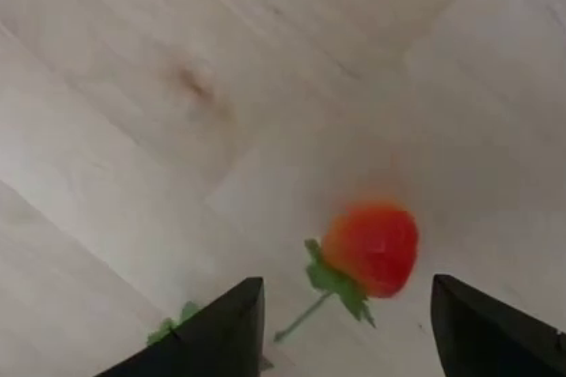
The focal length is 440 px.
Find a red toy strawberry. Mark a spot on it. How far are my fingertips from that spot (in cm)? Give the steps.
Where the fingertips would meet: pixel (346, 293), depth ≈ 10.9 cm
Red toy strawberry: pixel (361, 266), depth ≈ 12.2 cm
Ahead = object depth - fingertip depth = 12.2 - 10.9 = 1.3 cm
Right of the fingertips ≈ 0.5 cm
Down from the fingertips ≈ -0.5 cm
Distance = √(ahead² + right² + down²) = √(1.3² + 0.5² + (-0.5)²) = 1.5 cm
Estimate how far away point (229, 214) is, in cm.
13.0
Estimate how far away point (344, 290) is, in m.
0.135
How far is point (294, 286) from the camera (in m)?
0.138
